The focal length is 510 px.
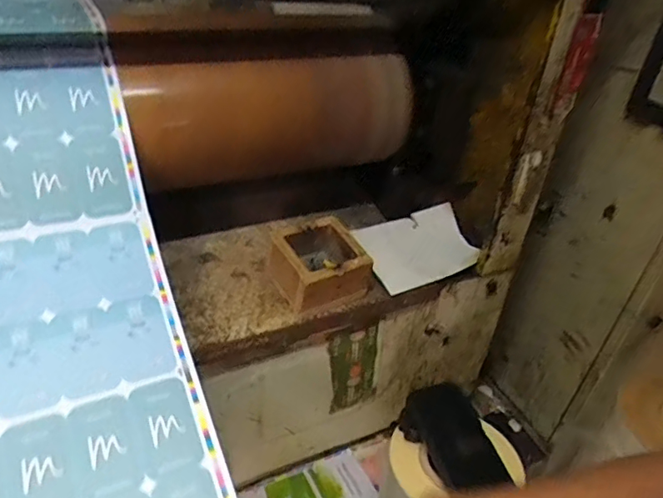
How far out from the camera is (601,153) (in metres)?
0.957

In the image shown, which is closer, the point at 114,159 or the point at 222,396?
the point at 114,159

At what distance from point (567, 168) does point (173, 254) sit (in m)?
0.735

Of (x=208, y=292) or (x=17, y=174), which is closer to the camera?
(x=17, y=174)

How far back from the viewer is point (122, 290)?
555 mm

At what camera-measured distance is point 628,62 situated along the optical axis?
856 mm

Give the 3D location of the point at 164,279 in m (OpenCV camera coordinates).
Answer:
(-0.191, 0.035, 0.575)

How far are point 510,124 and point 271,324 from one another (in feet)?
1.598

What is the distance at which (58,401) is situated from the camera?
47.9 centimetres

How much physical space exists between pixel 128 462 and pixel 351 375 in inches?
19.07

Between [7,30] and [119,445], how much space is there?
48.7cm

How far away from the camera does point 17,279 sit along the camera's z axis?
0.525 meters

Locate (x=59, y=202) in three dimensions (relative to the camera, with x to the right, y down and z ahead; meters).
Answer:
(-0.307, -0.052, 0.569)

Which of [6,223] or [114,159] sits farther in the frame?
[114,159]

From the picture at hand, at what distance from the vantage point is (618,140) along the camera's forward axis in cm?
92.4

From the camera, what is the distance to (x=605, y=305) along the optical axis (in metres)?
1.068

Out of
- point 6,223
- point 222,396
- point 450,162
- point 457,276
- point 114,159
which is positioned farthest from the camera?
point 450,162

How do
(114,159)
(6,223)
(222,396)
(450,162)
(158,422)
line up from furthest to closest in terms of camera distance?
(450,162)
(222,396)
(114,159)
(6,223)
(158,422)

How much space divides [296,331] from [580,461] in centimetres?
42.9

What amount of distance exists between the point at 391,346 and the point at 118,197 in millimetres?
514

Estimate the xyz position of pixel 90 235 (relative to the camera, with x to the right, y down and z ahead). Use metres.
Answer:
(-0.276, -0.015, 0.575)

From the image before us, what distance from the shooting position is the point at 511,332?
1.187 metres

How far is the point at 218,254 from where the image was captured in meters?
0.842
